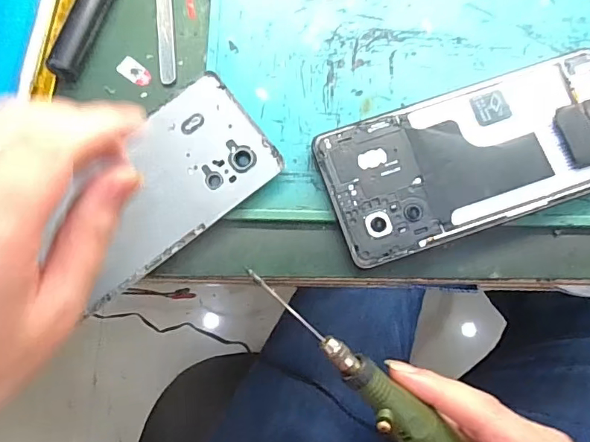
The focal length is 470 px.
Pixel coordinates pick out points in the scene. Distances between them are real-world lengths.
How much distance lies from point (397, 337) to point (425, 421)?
0.255 meters

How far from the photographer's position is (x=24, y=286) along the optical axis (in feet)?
0.526

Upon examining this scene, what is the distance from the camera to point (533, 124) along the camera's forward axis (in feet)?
0.810

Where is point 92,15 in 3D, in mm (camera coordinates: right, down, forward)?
(-115, -116, 263)

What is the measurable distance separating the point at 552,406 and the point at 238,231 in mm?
425

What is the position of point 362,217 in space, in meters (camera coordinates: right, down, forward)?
(0.034, -0.002, 0.240)

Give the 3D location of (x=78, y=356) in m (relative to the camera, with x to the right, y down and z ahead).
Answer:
(-0.458, 0.286, 0.985)

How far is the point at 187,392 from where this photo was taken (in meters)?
0.602

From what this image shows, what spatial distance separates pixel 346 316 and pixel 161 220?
24.7 cm

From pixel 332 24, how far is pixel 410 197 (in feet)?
0.368

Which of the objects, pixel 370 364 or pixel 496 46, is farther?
pixel 496 46

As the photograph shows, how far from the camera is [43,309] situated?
0.171 m

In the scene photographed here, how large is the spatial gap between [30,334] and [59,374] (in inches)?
37.18

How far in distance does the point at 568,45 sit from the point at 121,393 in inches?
39.87

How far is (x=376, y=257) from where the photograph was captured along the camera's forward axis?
0.777 ft

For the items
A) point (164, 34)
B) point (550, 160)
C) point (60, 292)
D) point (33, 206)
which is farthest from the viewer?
point (164, 34)

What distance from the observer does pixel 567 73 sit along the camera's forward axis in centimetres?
25.3

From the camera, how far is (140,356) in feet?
3.281

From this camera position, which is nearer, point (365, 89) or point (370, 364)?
point (370, 364)

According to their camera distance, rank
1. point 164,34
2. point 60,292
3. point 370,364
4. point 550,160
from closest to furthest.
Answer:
point 60,292, point 370,364, point 550,160, point 164,34

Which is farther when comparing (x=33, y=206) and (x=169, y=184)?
(x=169, y=184)

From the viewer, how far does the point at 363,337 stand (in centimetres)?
44.7

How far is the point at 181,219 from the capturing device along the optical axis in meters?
0.248
